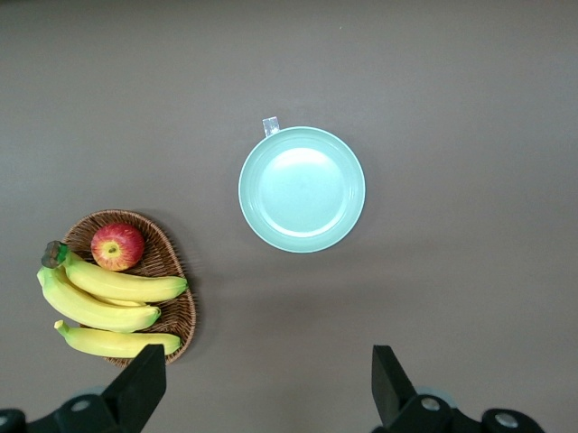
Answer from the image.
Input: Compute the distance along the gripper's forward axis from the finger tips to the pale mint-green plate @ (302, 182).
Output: Around 40.9 cm forward.
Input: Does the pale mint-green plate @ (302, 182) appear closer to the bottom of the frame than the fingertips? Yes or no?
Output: No.
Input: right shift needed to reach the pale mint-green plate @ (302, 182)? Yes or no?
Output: Yes
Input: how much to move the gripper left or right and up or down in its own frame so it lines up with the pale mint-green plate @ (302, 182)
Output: The gripper should go 2.6 cm right and 8.8 cm up.
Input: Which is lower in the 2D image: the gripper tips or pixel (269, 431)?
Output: Pixel (269, 431) is lower in the 2D image.
